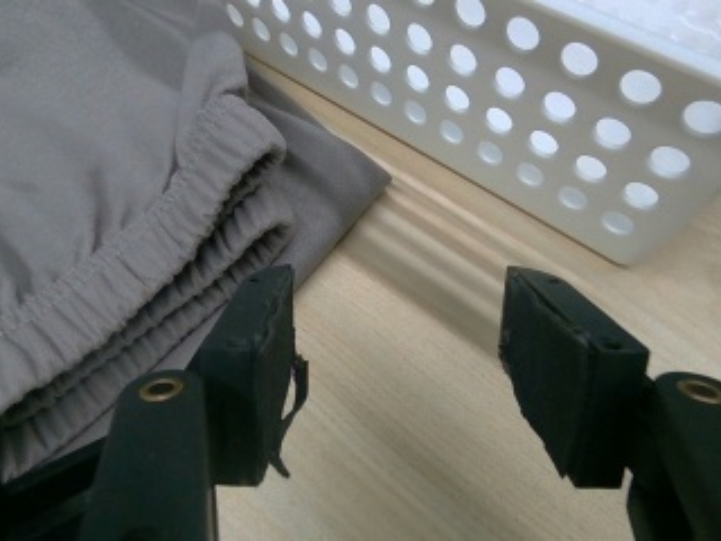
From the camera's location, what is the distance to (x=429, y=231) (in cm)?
17.6

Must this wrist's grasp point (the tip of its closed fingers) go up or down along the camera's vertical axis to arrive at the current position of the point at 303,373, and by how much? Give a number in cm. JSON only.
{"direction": "down", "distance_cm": 2.6}

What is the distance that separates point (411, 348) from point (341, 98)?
0.104 m

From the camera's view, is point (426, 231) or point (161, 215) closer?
point (161, 215)

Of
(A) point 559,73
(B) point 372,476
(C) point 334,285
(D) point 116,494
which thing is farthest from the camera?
(C) point 334,285

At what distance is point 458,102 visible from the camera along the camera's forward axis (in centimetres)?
15.3

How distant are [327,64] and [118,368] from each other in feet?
0.419

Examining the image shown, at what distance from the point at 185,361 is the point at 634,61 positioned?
0.143 metres

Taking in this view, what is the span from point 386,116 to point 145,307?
0.356 feet

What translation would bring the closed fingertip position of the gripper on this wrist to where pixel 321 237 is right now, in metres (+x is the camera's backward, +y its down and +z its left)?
(-0.055, -0.018, 0.021)

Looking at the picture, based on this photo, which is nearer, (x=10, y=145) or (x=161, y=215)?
(x=161, y=215)

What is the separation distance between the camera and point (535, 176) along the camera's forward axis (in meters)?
0.156

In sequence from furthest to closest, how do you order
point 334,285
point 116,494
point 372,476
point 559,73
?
point 334,285 > point 372,476 > point 559,73 > point 116,494

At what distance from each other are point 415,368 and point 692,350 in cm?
8.7

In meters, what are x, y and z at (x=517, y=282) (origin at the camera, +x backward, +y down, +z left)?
(-0.094, 0.002, -0.030)

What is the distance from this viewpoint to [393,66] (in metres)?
0.159

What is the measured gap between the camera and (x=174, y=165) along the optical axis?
16.1cm

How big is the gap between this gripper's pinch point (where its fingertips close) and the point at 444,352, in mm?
52

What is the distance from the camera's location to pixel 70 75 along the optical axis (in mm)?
193

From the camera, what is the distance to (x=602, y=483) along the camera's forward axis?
74mm

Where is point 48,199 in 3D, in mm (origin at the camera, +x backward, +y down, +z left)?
(-164, -24, 106)

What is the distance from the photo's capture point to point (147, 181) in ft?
0.544

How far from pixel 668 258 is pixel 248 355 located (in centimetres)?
15.6

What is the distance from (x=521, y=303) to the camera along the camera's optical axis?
0.299 feet

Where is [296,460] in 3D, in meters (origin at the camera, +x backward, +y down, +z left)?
(-0.145, 0.057, 0.019)

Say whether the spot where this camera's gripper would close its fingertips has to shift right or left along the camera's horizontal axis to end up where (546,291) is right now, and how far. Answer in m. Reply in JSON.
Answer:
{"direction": "right", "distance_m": 0.025}

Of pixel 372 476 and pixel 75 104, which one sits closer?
pixel 372 476
